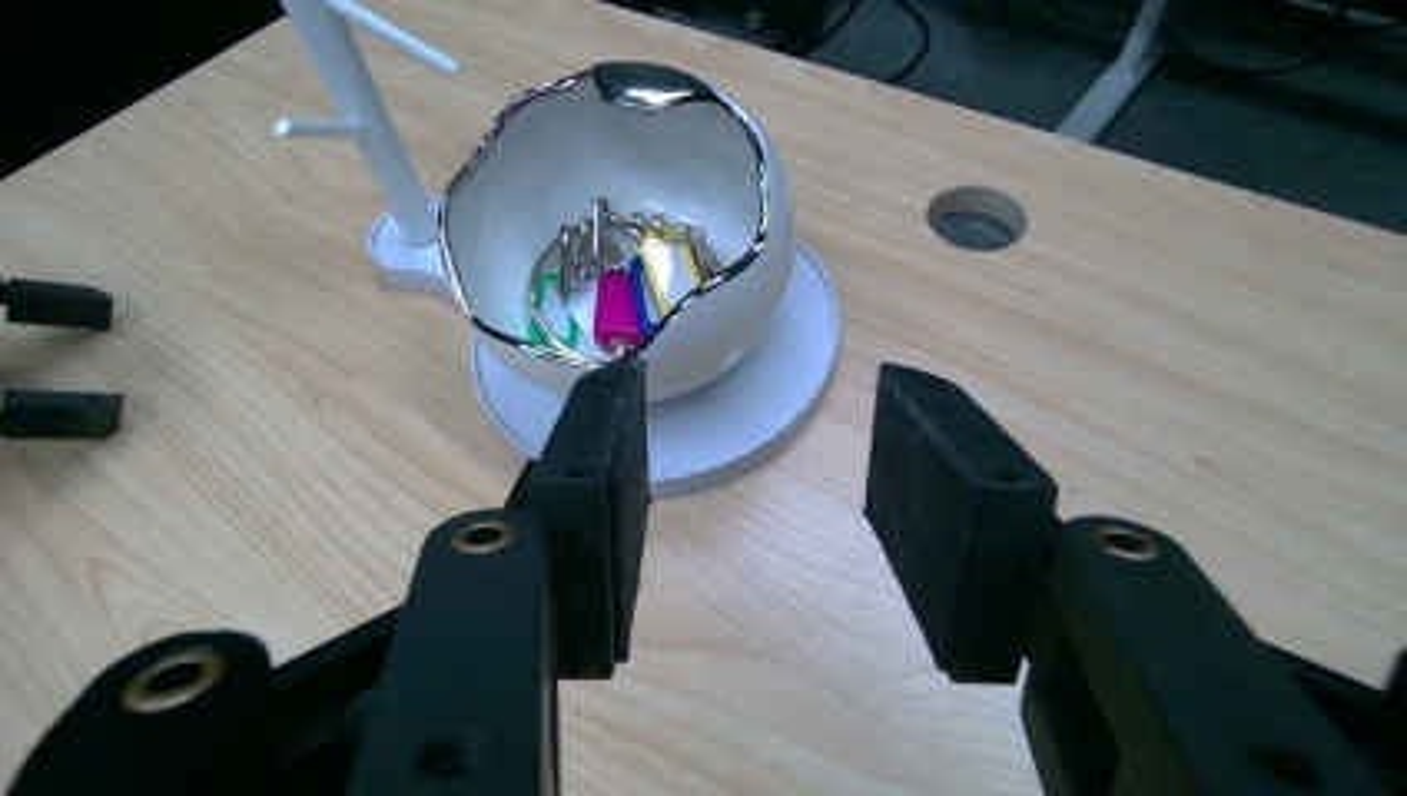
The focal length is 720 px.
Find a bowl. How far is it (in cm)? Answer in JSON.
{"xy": [622, 140], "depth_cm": 31.9}
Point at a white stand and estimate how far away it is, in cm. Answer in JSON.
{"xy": [403, 240], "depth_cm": 38.1}
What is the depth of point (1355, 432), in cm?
28.6
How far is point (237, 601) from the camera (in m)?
0.287
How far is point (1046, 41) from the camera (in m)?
1.541
